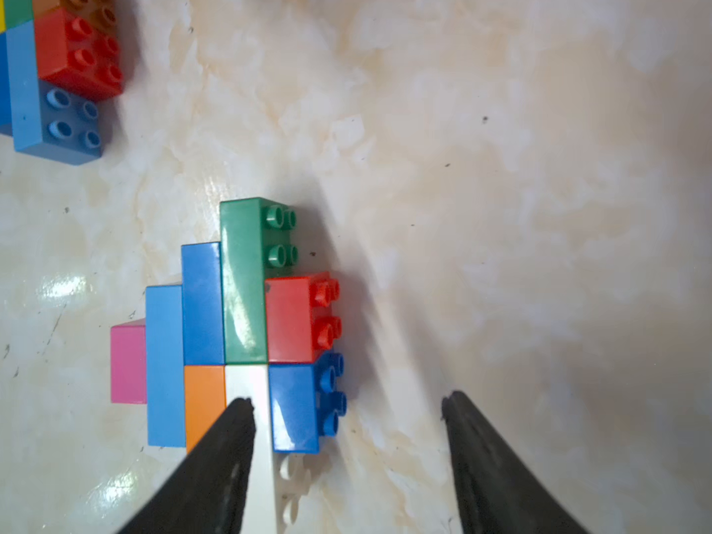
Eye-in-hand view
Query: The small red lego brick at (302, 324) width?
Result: 3.2 cm.
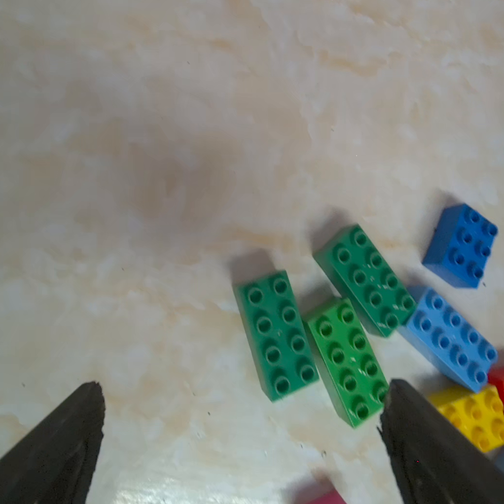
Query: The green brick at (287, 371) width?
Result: 3.2 cm.
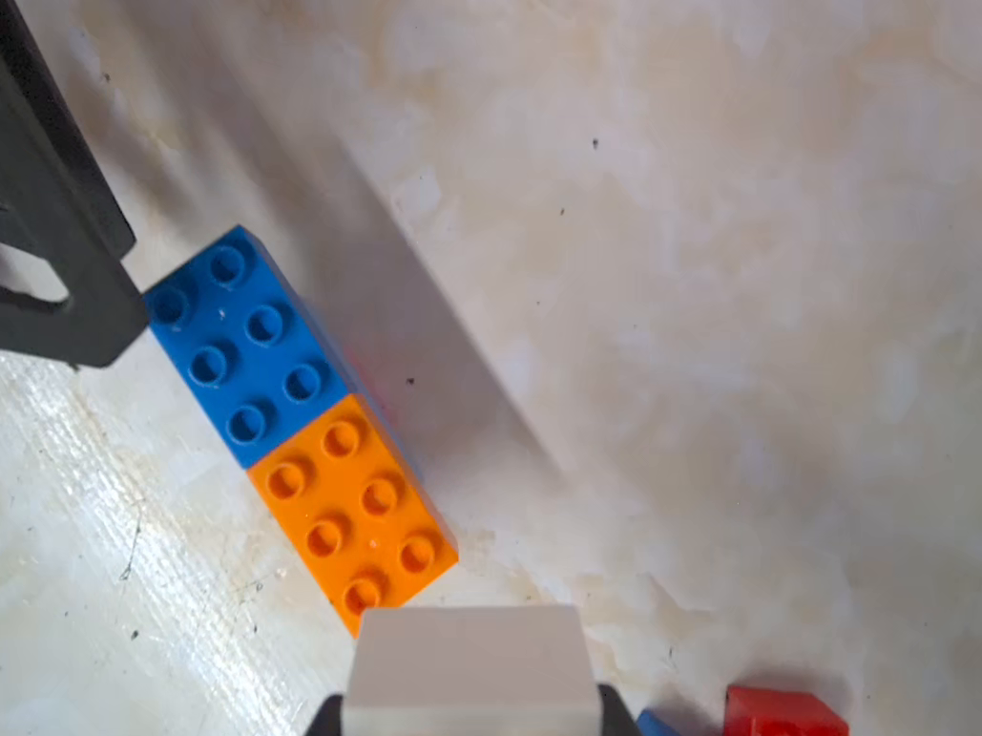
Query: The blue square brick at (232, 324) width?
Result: 3.2 cm.
